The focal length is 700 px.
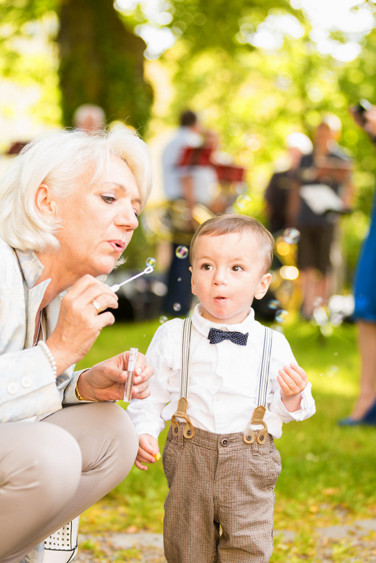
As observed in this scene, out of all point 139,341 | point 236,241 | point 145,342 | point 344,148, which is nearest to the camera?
point 236,241

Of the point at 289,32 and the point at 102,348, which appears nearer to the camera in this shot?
the point at 102,348

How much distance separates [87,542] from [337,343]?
4.81 meters

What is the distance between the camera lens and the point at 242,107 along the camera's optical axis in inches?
739

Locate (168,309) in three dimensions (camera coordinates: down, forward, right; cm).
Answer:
(16, 386, -10)

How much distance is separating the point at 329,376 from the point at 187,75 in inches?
432

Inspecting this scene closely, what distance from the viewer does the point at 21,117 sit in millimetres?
19261

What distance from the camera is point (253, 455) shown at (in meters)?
1.78

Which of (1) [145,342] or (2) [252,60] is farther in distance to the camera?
(2) [252,60]

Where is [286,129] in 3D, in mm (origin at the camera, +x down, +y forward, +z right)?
(-3943, 18243, 2543)

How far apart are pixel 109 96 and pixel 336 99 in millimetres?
9555

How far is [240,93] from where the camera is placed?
1869 centimetres

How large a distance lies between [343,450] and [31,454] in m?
2.40

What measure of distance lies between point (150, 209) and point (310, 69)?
30.0ft

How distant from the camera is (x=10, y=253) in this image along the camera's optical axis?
70.2 inches

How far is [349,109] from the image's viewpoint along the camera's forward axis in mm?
3372

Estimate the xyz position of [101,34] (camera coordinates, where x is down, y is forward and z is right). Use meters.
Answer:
(-2.92, 8.33, -1.01)

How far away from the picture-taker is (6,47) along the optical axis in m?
11.4

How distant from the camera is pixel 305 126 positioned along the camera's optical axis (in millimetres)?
16940

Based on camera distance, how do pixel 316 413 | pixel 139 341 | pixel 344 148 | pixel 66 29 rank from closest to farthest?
pixel 316 413 → pixel 139 341 → pixel 66 29 → pixel 344 148

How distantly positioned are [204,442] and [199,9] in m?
7.94

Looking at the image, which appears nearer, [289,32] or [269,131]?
[289,32]

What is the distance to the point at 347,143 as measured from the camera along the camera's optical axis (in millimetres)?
16689
